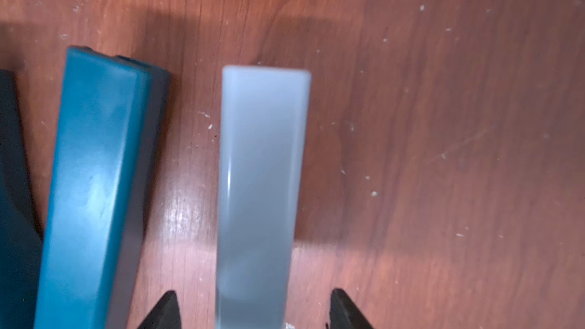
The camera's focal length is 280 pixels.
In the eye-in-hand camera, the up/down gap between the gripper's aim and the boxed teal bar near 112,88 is 2.6 inches up.
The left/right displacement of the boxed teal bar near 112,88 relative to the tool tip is 1.8 inches left.
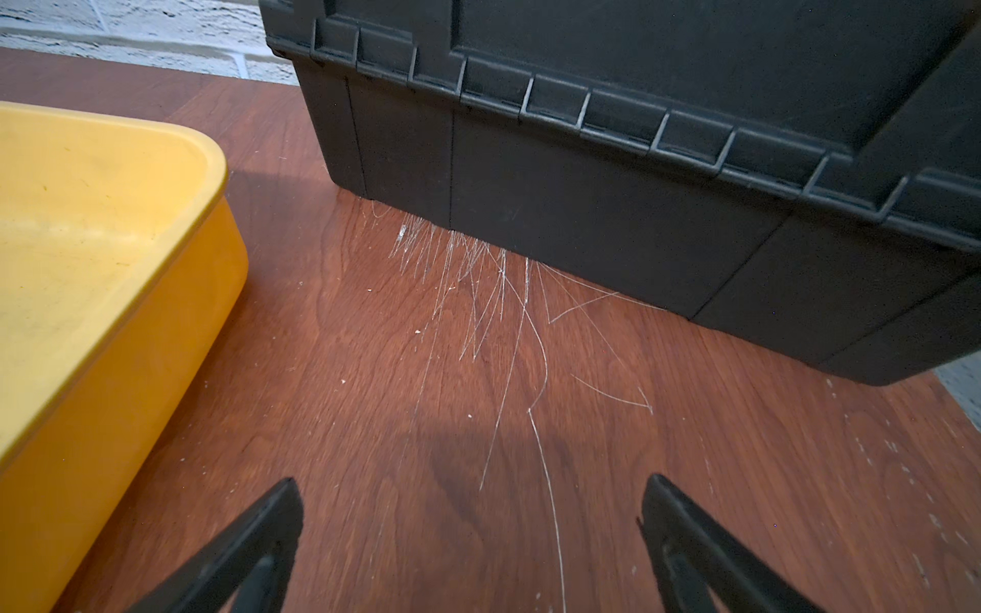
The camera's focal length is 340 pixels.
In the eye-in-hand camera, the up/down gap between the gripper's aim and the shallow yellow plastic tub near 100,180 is 2.3 inches up.
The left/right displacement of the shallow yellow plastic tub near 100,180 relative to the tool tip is 8.6 inches left.
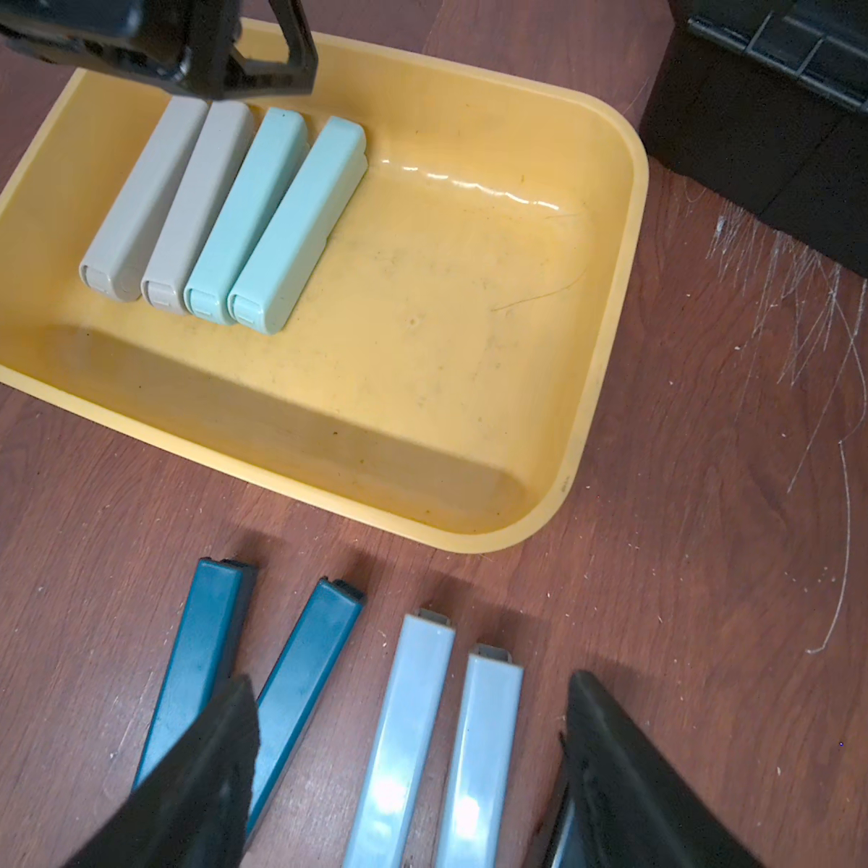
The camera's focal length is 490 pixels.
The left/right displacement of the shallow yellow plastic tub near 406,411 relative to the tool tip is 0.4 inches left.
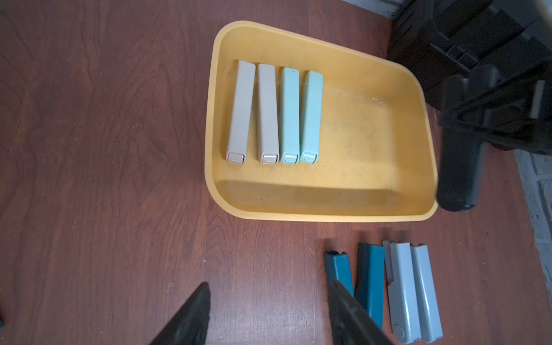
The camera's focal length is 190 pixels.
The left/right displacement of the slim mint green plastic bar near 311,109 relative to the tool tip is 2.4 inches right.
